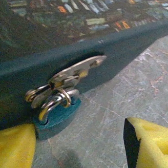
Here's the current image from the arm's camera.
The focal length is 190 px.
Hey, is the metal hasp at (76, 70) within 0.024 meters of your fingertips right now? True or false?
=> false
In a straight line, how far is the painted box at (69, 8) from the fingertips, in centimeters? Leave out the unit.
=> 5.7
